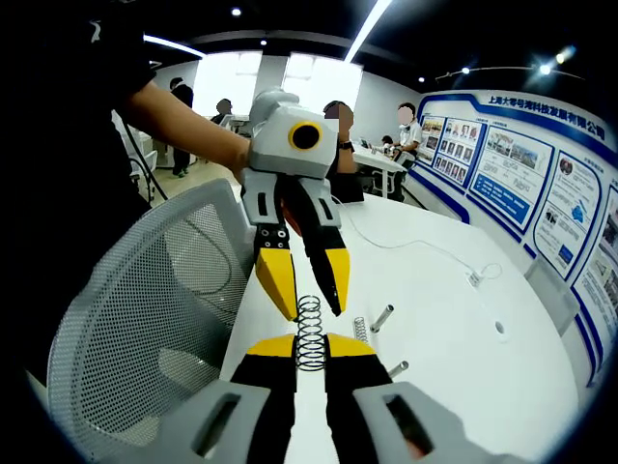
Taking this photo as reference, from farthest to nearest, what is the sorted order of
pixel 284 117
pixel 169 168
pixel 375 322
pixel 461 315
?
pixel 169 168
pixel 461 315
pixel 375 322
pixel 284 117

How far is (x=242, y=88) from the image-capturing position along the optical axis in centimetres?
360.3

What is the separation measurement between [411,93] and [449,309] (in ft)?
17.138

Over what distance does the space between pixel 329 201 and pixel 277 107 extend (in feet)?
0.318

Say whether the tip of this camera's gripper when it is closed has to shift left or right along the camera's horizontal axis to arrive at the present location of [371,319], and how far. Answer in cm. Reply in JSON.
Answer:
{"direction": "right", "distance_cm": 9.5}

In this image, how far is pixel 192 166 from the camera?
121.65 inches

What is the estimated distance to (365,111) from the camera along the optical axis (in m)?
3.856

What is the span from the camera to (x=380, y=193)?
8.026ft

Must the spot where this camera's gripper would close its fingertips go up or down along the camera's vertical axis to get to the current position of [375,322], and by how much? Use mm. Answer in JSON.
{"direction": "down", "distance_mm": 77}

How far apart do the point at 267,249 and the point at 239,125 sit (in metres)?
4.971

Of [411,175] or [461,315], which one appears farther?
[411,175]

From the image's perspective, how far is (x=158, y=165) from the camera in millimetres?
2728

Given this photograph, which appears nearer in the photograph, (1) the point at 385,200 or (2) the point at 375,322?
(2) the point at 375,322

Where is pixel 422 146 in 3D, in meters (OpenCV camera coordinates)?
(2.346, -1.990, 3.565)

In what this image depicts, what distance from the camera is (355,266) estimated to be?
1.406 feet

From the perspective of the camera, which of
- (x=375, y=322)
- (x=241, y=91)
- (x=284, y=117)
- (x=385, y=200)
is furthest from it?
(x=241, y=91)

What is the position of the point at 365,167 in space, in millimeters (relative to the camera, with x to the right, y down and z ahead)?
(667, -908, 2401)

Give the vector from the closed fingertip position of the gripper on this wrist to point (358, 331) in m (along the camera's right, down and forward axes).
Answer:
(0.068, 0.081, 0.165)

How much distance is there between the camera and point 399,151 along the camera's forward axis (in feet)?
7.817

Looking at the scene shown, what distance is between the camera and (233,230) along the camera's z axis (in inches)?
13.95

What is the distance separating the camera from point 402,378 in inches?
8.85

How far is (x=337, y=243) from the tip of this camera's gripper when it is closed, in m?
0.069

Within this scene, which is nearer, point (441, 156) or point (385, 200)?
point (385, 200)

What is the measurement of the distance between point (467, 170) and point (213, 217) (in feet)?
10.748

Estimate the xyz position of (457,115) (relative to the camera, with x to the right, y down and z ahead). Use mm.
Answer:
(2485, -2133, 2339)

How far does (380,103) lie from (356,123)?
30.85 inches

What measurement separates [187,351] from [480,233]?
4.387ft
